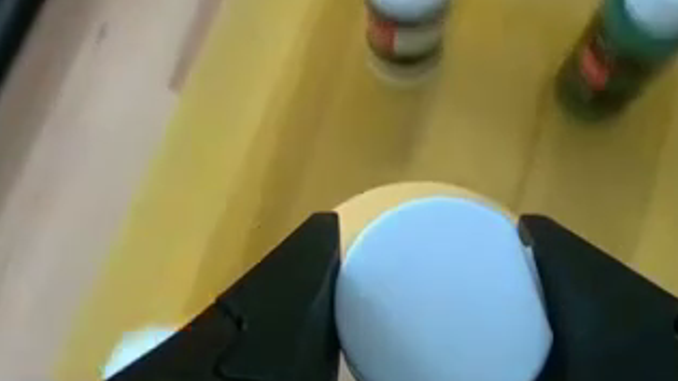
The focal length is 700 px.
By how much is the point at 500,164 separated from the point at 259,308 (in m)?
0.232

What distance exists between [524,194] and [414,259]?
8.48 inches

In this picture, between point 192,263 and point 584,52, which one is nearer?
point 584,52

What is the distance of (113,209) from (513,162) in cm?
16.9

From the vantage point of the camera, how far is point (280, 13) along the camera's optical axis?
0.311m

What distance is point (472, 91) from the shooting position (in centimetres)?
30.1

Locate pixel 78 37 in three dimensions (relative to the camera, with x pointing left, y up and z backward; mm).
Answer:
(118, 70, -317)

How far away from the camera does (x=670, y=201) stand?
285mm

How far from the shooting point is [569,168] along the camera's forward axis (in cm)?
29.0

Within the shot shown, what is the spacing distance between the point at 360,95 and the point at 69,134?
12.7 centimetres

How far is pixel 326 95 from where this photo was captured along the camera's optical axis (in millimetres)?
304

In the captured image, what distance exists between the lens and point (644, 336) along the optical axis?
68 millimetres

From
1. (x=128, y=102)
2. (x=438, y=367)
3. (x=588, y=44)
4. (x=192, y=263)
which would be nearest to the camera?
(x=438, y=367)

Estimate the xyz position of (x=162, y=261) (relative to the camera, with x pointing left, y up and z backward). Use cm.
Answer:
(6.3, -2.5, -25.7)

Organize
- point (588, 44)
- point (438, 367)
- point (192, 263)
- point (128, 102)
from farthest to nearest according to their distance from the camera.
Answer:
point (128, 102)
point (192, 263)
point (588, 44)
point (438, 367)

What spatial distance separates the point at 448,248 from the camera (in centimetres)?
8.5

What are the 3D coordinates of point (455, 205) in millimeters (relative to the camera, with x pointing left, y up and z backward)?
(-14, -2, -86)

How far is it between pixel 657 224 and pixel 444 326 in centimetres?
23.3

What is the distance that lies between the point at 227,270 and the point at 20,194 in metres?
0.095

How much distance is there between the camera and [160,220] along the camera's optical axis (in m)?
0.246

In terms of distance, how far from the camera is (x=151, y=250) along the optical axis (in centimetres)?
24.7

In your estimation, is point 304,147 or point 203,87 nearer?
point 203,87
